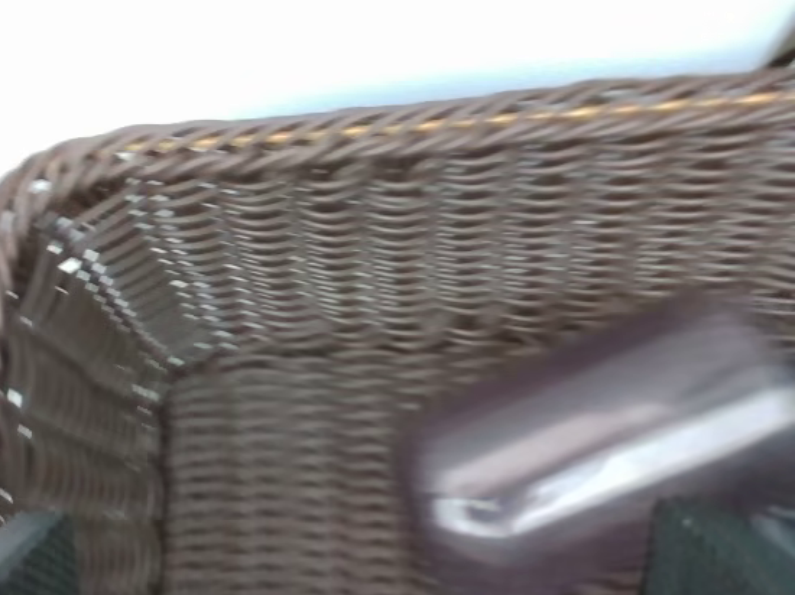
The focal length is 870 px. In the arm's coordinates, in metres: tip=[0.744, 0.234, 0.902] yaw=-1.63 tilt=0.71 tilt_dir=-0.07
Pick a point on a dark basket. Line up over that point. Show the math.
Dark basket: at (211, 311)
Spot straight below the gripper: (346, 571)
Gap right in the image ≈ -0.045 m
Gap up in the image ≈ 0.085 m
Image right, in the arm's axes = (cos(yaw), sin(yaw)) = (cos(-1.63), sin(-1.63)) = (-0.059, -0.998)
Image up, in the arm's axes = (-sin(yaw), cos(yaw)) = (0.998, -0.059)
Move = gap right * image right + gap up * image up = -0.045 * (-0.059, -0.998) + 0.085 * (0.998, -0.059) = (0.087, 0.040) m
New position = tip + move = (0.744, 0.234) + (0.087, 0.040) = (0.831, 0.274) m
Length of the move = sqrt(0.087^2 + 0.040^2) = 0.096 m
Lined up before the move (within 0.02 m)? 0.096 >= 0.02, so no
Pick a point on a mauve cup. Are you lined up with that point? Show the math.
Mauve cup: at (536, 478)
Spot straight below the gripper: (346, 571)
Gap right in the image ≈ 0.051 m
Gap up in the image ≈ 0.022 m
Image right, in the arm's axes = (cos(yaw), sin(yaw)) = (cos(-1.63), sin(-1.63)) = (-0.059, -0.998)
Image up, in the arm's axes = (-sin(yaw), cos(yaw)) = (0.998, -0.059)
Move = gap right * image right + gap up * image up = 0.051 * (-0.059, -0.998) + 0.022 * (0.998, -0.059) = (0.019, -0.052) m
New position = tip + move = (0.744, 0.234) + (0.019, -0.052) = (0.763, 0.182) m
Length of the move = sqrt(0.019^2 + (-0.052)^2) = 0.055 m
Lined up (within 0.02 m)? 0.055 >= 0.02, so no
